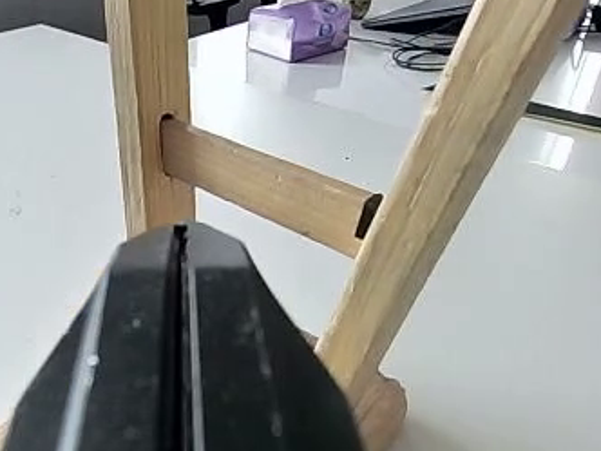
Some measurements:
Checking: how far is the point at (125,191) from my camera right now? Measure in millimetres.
About 232 millimetres.

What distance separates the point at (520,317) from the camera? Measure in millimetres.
366 millimetres.

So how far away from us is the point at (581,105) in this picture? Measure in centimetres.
Maybe 66.8 centimetres.

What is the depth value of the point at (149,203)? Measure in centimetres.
Close to 23.0 centimetres.

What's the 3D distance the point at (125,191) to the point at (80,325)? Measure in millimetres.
It comes to 169 millimetres.

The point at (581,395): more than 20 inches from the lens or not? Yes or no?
no

